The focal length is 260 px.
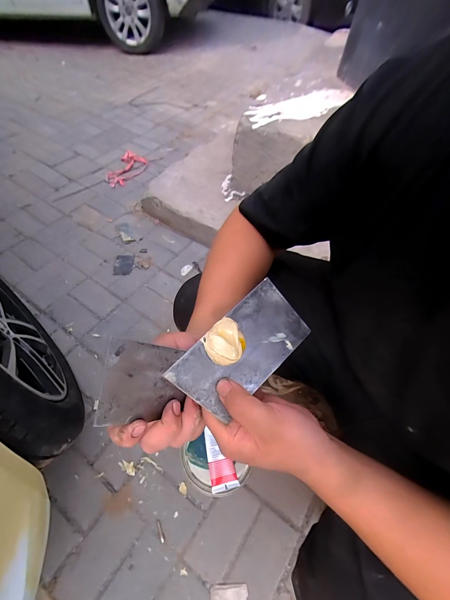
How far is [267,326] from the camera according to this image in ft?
0.874

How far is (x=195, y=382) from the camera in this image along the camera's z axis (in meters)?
0.236

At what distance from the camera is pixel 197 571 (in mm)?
549

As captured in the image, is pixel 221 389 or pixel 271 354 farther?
pixel 271 354

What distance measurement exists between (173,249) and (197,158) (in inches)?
20.02

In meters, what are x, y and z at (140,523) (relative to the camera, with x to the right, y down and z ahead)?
(-0.197, 0.517, 0.581)

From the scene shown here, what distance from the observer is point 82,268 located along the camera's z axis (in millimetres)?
985

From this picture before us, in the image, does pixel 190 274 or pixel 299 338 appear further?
pixel 190 274

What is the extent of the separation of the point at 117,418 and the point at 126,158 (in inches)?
61.23

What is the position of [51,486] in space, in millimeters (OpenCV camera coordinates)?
(-430, 459, 609)

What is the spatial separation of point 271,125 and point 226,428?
96.2cm

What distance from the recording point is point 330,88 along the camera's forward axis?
38.18 inches

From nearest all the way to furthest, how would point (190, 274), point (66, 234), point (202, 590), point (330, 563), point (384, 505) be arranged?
point (384, 505) → point (330, 563) → point (202, 590) → point (190, 274) → point (66, 234)

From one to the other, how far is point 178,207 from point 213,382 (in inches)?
36.72

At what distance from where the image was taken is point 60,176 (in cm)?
130.1

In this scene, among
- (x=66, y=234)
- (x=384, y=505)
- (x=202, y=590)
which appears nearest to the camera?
(x=384, y=505)

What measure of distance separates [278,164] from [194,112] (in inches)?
47.24

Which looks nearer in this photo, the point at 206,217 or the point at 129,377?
the point at 129,377

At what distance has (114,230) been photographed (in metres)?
1.127

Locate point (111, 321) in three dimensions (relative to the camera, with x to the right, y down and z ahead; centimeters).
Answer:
(-38.3, 7.3, 85.3)

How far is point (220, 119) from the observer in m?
1.800

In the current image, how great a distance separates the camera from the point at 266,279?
0.893 feet

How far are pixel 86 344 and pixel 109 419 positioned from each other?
70.6cm
